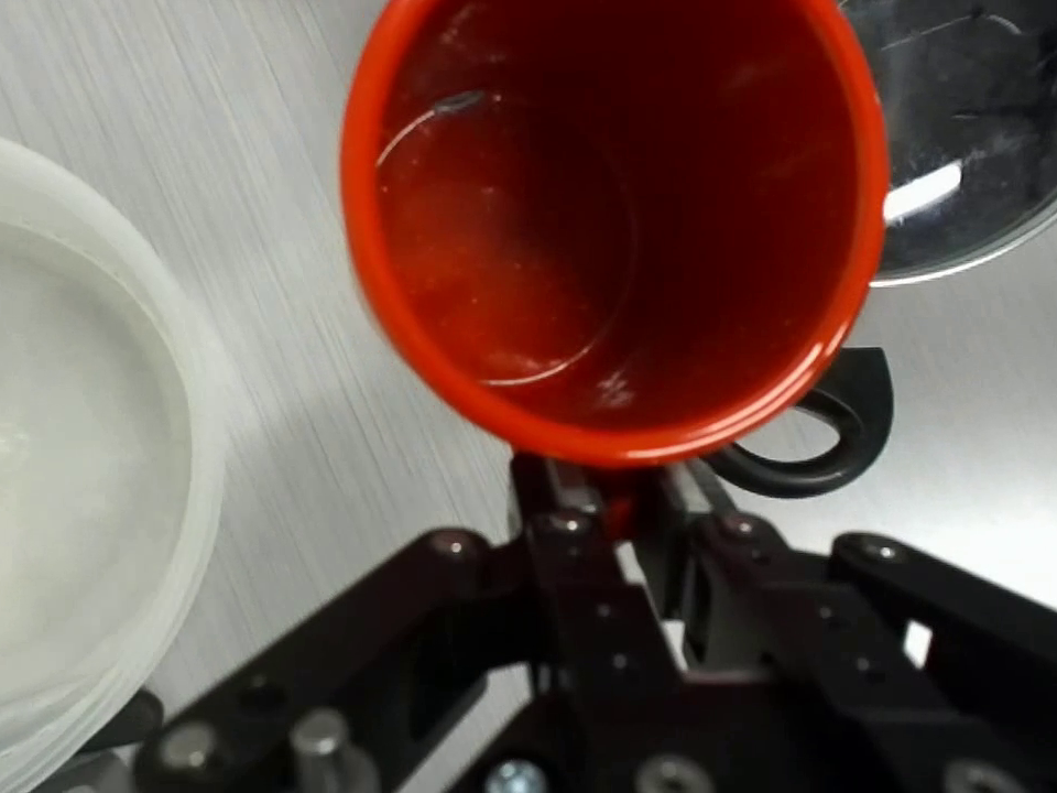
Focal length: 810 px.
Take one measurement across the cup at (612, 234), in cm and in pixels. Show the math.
Real span ≈ 8.6 cm
Endpoints: (348, 234), (882, 234)
Apparent span = 882 - 348 = 534 px
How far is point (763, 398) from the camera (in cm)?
13.3
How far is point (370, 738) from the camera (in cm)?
9.4
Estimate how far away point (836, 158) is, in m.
0.137
